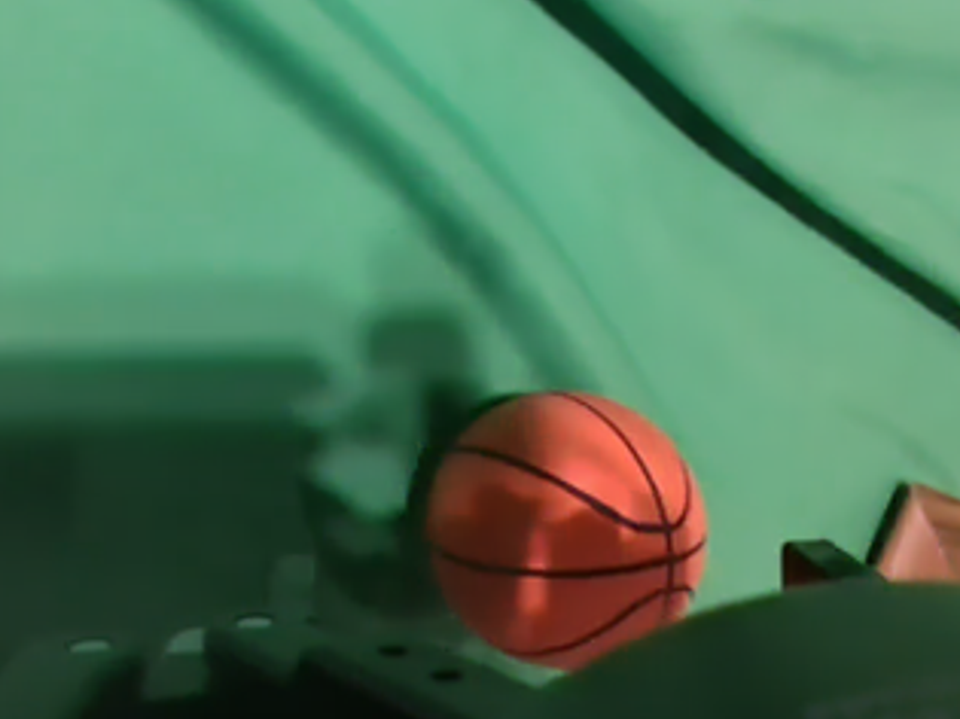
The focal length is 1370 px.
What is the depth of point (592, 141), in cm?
32.7
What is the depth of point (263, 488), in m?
0.31
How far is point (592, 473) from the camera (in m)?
0.28
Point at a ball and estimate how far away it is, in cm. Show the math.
Position in the image: (565, 507)
Edge pixels: (440, 585), (685, 463)
Apparent span = sqrt((685 - 440)^2 + (585 - 463)^2) = 274 px
True span: about 5.8 cm
Depth = focal length * true span / apparent span = 1370 * 5.8 / 274 = 29.0 cm
